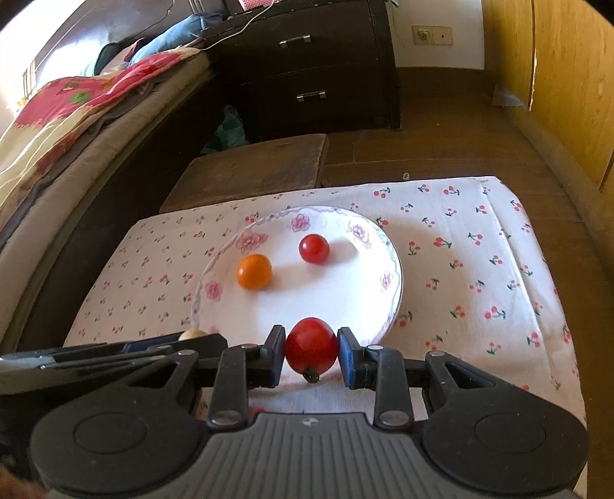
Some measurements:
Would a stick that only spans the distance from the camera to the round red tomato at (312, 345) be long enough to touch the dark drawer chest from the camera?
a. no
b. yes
a
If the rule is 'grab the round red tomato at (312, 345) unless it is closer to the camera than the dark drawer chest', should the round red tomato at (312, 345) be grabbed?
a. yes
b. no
b
